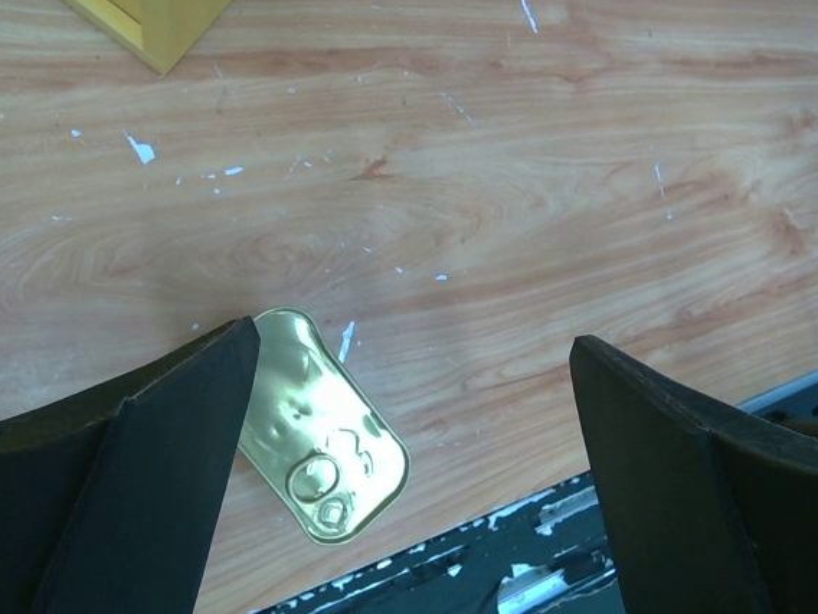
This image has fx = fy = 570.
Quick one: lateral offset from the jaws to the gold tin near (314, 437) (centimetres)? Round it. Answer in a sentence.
In the left-right direction, the gold tin near (314, 437) is displaced from the claw by 4 centimetres to the left.
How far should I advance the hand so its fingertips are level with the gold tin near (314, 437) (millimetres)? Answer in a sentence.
Projected onto the approach axis, the distance from the fingertips to the gold tin near (314, 437) comes to 16 millimetres.
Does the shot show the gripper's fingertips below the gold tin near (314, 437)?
No.
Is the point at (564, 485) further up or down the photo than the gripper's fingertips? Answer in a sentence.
The point at (564, 485) is further down in the photo.
